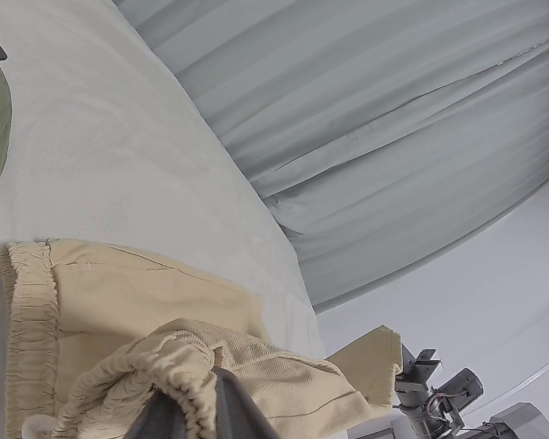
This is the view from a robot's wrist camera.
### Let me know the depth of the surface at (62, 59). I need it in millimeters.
roughly 254 mm

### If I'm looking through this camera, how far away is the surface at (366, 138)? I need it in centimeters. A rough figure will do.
roughly 131 cm

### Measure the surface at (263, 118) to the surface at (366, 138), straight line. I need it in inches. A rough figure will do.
roughly 20 in

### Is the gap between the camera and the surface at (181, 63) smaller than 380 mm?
no

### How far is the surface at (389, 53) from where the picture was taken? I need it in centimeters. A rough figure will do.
roughly 108 cm

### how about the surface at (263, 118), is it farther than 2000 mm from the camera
no

